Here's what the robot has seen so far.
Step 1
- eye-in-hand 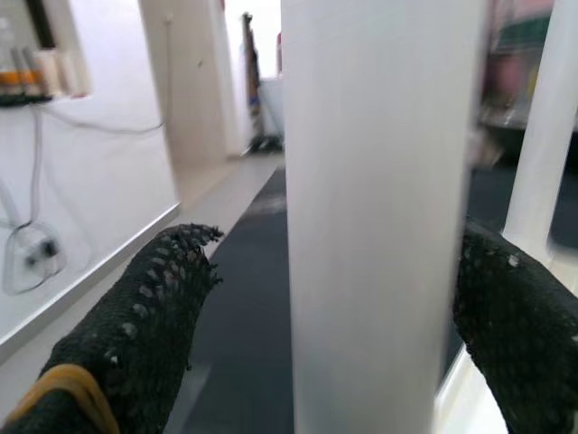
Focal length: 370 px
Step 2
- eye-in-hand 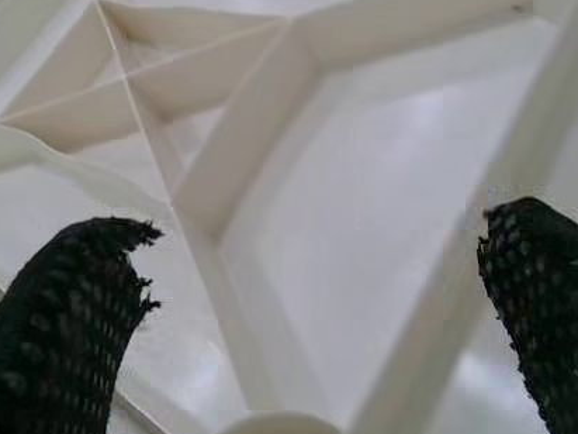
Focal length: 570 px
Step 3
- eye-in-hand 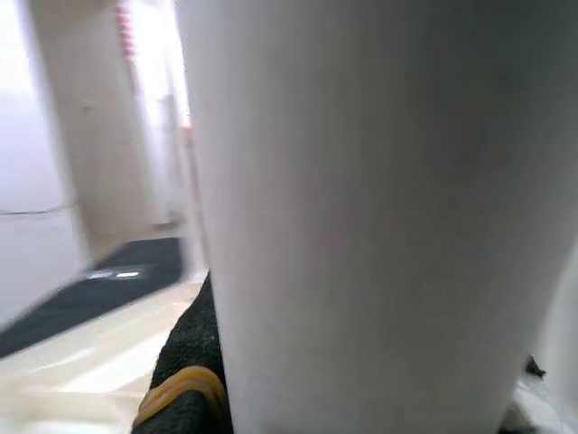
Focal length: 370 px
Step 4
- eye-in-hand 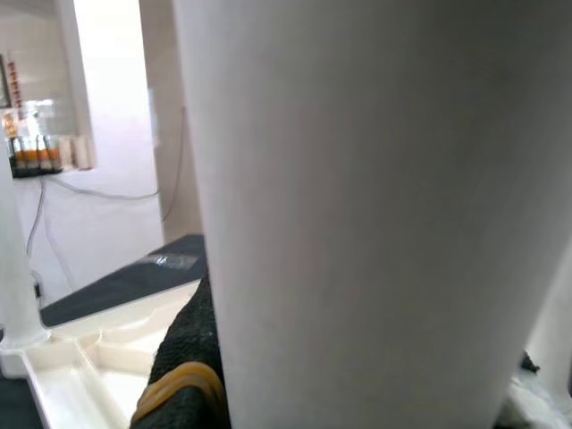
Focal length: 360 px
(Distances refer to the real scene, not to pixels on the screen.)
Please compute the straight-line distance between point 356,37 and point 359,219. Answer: 0.9 inches
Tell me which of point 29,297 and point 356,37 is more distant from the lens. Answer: Point 29,297
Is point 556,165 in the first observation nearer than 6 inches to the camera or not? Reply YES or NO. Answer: NO
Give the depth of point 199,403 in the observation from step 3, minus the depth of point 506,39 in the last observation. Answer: 0.8 inches
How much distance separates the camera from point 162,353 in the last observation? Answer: 2.6 inches
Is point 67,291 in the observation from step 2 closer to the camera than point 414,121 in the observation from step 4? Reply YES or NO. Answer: NO
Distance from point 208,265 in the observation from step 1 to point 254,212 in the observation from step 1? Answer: 17.2 inches
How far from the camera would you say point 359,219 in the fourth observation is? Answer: 1.9 inches
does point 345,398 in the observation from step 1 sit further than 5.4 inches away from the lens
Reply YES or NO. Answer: NO
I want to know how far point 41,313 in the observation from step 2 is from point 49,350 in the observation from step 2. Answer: 0.2 inches
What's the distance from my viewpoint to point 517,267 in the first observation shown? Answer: 2.8 inches
